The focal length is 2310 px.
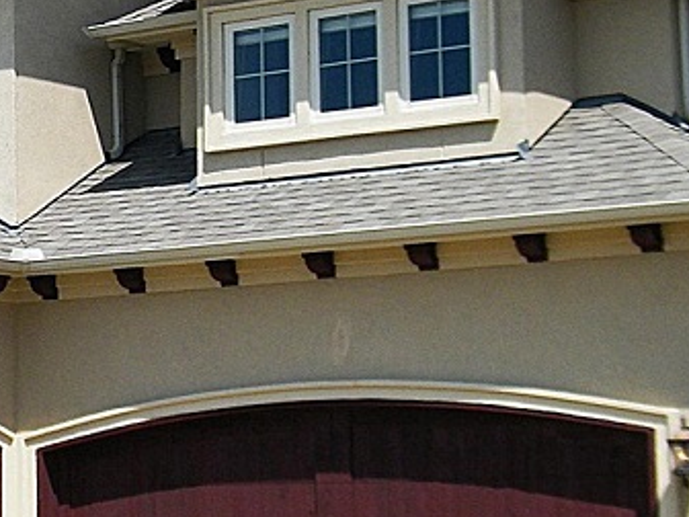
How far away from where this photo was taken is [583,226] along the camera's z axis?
1759 cm

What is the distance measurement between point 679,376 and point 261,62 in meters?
4.92

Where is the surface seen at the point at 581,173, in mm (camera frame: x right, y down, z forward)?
(1818, -657, 18129)

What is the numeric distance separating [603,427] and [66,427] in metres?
4.96

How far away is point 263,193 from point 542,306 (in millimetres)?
2907

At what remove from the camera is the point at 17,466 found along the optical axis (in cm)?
2041

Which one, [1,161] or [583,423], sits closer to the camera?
[583,423]

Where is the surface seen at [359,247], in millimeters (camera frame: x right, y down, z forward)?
(120, -90, 18526)

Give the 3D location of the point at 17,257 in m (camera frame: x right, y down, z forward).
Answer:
(-2.83, -0.01, 19.89)

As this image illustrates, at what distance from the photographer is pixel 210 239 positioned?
19.0 meters

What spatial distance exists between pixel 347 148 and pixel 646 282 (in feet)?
10.6

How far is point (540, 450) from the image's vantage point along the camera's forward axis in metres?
18.2

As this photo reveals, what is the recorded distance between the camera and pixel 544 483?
1811 centimetres

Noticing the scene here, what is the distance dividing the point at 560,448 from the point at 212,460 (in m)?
3.14

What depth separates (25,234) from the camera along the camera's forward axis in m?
20.7

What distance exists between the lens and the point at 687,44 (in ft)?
64.0

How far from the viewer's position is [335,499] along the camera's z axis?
743 inches

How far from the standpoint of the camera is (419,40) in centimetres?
1954

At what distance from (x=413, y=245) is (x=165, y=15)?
431 centimetres

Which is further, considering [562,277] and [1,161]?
[1,161]
